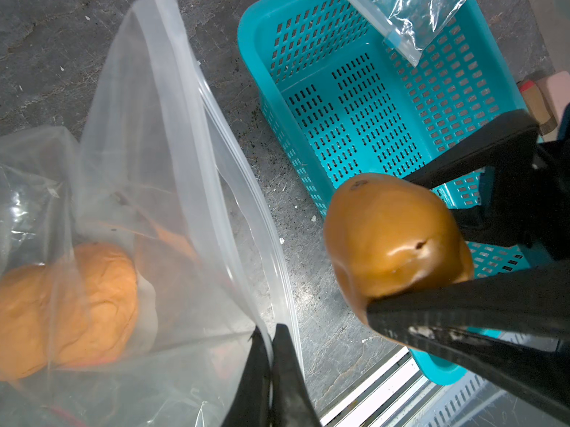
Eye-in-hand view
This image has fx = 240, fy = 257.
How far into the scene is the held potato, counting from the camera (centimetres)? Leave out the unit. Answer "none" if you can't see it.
9

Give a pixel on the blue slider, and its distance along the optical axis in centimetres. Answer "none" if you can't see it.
none

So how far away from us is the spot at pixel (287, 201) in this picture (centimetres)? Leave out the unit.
30

